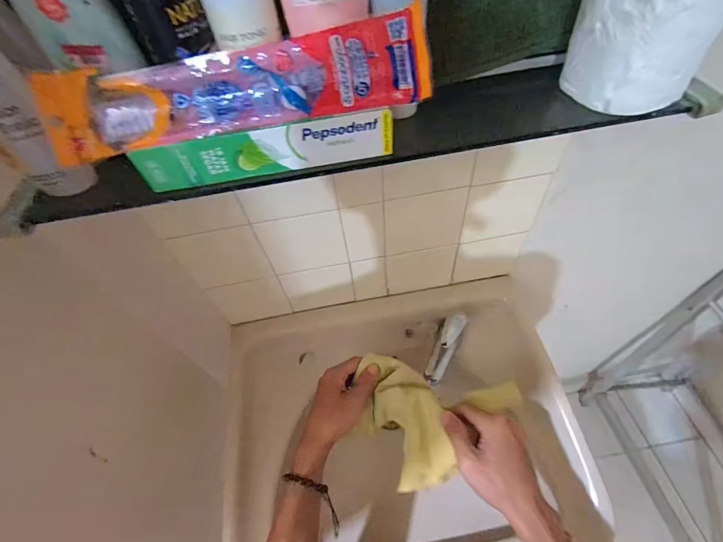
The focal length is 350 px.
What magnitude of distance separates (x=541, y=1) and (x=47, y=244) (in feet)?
1.856

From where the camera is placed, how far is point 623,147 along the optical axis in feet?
4.071

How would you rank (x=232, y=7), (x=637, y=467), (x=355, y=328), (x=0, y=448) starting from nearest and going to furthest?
(x=232, y=7), (x=0, y=448), (x=355, y=328), (x=637, y=467)

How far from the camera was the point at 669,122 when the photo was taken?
1.109m

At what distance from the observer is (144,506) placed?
591 mm

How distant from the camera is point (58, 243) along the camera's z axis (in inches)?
17.28

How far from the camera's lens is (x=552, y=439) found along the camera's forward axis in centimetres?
49.7

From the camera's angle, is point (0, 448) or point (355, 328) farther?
point (355, 328)

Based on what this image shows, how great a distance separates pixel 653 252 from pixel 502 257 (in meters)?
1.113

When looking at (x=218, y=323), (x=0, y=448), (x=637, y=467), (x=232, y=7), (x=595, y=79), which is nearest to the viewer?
(x=232, y=7)

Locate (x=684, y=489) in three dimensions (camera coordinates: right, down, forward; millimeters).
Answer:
(1128, 764, 1211)

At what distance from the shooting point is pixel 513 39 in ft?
0.857

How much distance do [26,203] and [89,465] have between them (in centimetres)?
47.0

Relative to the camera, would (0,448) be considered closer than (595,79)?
No

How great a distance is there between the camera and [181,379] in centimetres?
67.8

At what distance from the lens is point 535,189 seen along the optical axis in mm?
459

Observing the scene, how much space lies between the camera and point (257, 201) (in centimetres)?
40.1

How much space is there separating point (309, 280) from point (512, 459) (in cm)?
34.8

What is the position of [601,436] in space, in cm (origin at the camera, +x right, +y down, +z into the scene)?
(89.1, 61.6, 128.5)

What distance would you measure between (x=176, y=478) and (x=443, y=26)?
0.798 meters

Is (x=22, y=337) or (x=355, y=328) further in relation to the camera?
(x=355, y=328)

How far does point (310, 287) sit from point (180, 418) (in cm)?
39.2

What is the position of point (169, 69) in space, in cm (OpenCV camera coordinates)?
(-11.1, -11.6, 19.9)
